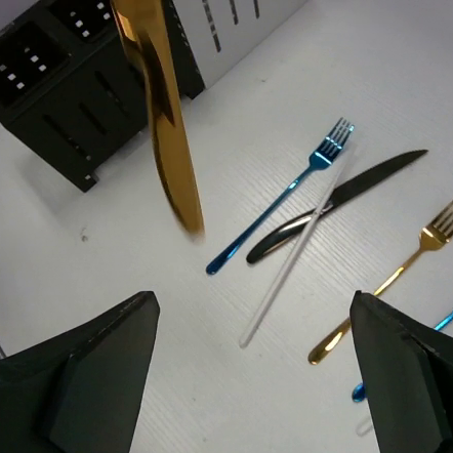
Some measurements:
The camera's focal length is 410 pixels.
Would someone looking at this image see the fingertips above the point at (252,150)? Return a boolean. False.
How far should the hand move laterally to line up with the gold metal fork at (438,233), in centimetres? 17.5 cm to the right.
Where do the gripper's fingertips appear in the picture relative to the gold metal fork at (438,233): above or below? Below.
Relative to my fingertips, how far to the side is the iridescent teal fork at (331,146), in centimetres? 8.3 cm to the right.
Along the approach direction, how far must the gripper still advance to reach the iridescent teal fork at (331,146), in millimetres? ~277 mm.
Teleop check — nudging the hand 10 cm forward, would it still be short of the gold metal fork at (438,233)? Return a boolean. True
